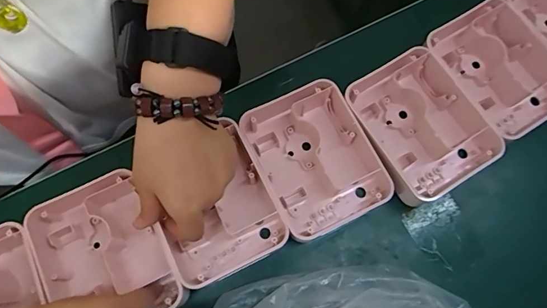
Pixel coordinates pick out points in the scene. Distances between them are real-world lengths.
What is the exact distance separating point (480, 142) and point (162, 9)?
30.5 cm

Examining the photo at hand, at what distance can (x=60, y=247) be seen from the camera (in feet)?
1.199

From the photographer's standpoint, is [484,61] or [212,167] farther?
[484,61]

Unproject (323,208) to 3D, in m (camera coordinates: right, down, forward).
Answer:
(0.046, 0.050, 0.377)

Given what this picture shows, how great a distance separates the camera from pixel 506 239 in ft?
2.109

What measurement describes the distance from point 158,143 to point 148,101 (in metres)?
0.029

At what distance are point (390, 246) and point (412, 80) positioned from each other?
17.0 cm

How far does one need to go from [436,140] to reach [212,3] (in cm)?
23.2

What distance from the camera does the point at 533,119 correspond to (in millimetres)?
392

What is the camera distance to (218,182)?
301mm

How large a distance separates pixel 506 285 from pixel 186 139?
2.030ft

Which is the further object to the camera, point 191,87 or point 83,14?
point 83,14

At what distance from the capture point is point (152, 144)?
0.286 meters

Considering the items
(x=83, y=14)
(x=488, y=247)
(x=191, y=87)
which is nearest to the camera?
(x=191, y=87)

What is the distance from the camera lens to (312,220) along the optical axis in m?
0.376

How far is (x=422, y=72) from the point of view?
401mm

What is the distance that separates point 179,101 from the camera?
271 millimetres

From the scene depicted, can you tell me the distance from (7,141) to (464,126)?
44.2cm

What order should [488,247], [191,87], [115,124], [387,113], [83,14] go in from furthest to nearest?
1. [488,247]
2. [115,124]
3. [387,113]
4. [83,14]
5. [191,87]

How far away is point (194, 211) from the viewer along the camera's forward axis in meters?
0.297

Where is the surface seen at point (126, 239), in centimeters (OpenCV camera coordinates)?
(-13.4, 7.8, 37.2)

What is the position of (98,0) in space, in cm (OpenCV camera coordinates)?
(-13.3, -11.7, 31.0)
